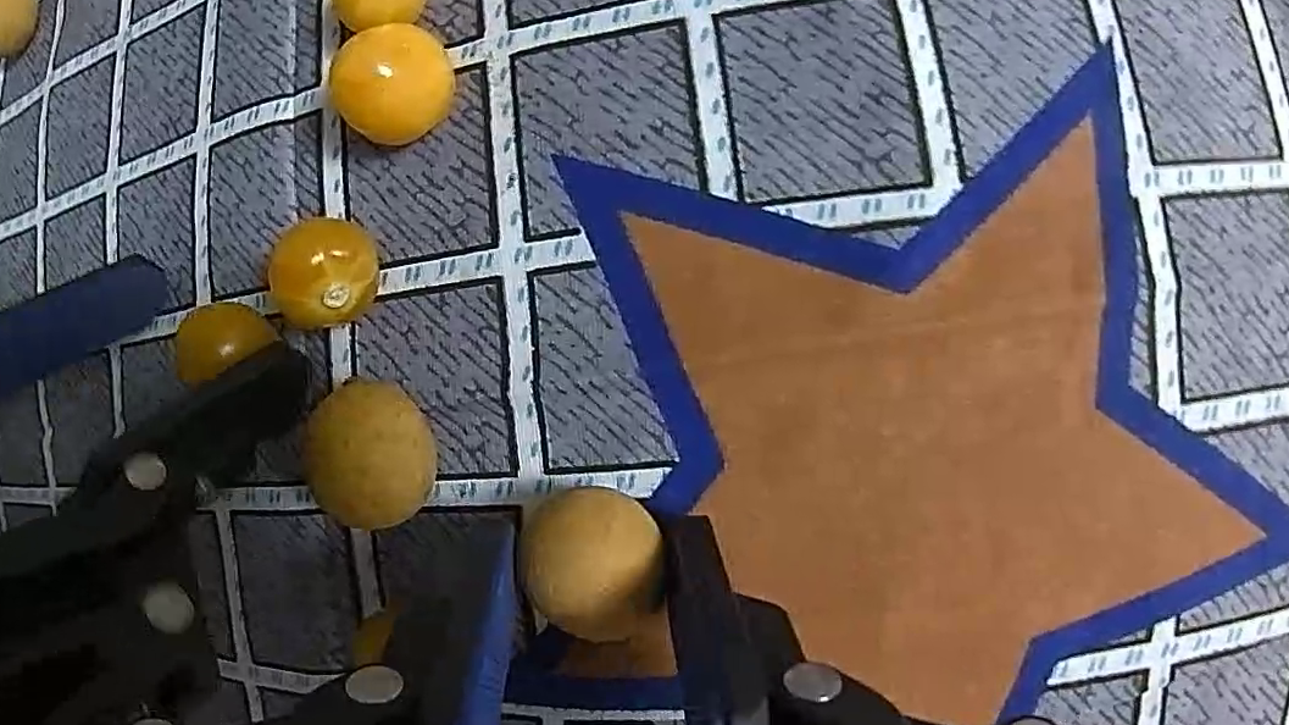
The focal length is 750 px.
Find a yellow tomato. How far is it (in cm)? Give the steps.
Pixel: (324, 261)
Edges: (323, 217), (323, 326)
Apparent size = 326 - 217 = 109 px
Physical size ≈ 2.0 cm
Depth = focal length × physical size / apparent size = 750 × 2.0 / 109 = 13.8 cm
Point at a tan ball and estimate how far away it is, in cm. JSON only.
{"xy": [589, 547], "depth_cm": 11.0}
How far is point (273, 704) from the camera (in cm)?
15.4
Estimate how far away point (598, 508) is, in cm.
11.4
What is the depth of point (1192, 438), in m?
0.100
